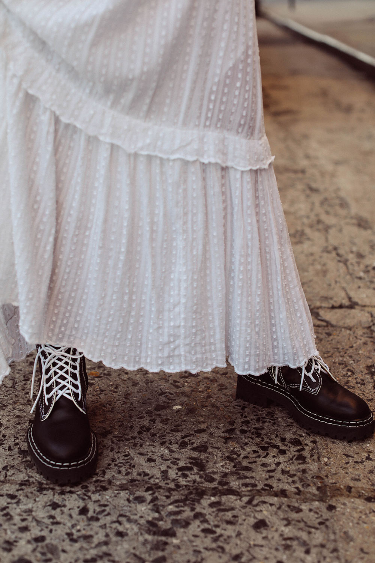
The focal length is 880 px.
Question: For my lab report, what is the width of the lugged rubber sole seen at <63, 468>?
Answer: Around 0.10 m.

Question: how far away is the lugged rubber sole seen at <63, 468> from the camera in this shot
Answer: Around 1.32 m.

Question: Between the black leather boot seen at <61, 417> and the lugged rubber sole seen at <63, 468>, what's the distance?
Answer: Around 0.08 m.

